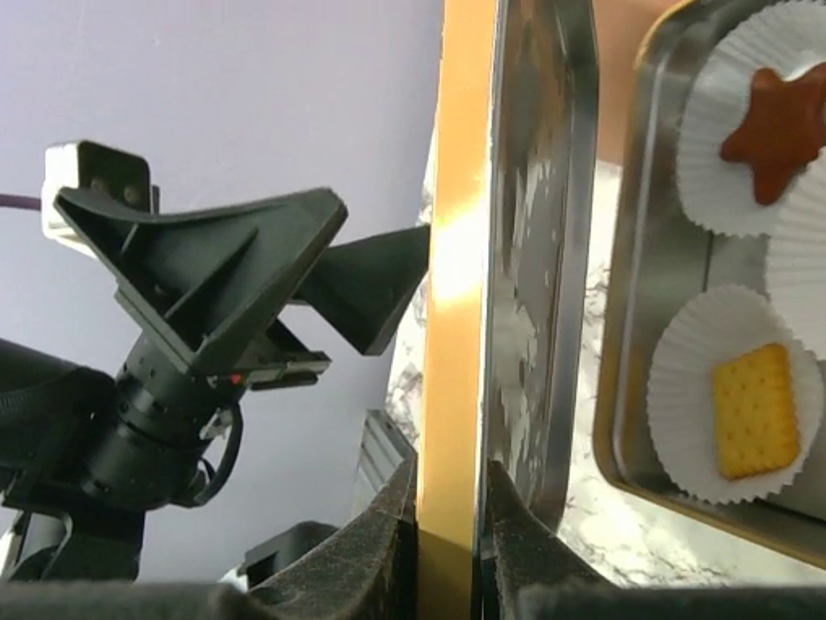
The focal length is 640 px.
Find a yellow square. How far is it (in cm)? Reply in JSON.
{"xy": [757, 413], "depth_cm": 23.6}
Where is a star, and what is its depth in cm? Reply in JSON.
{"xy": [781, 135], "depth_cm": 23.5}
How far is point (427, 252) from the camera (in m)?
0.323
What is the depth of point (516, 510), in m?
0.107
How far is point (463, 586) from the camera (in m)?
0.097
